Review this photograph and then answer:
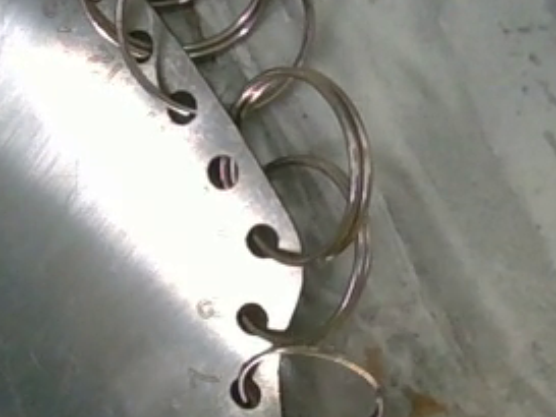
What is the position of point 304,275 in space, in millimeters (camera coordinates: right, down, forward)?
(3, 8, 98)

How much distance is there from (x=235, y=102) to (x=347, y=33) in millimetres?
16

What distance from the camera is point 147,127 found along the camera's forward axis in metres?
0.101

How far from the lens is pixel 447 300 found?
0.095 metres

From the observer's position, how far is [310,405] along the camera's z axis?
4.01 inches

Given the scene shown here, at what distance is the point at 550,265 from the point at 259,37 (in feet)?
0.145

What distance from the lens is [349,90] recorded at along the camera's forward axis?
0.097 meters

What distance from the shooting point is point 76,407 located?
0.110 metres

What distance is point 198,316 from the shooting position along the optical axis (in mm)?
101

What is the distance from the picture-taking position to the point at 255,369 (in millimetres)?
99

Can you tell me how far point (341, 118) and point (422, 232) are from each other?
0.055ft

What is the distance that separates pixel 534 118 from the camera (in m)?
0.090

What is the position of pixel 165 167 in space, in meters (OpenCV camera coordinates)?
(-0.014, -0.005, 0.100)

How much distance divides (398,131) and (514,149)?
13mm

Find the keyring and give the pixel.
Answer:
[363, 171]
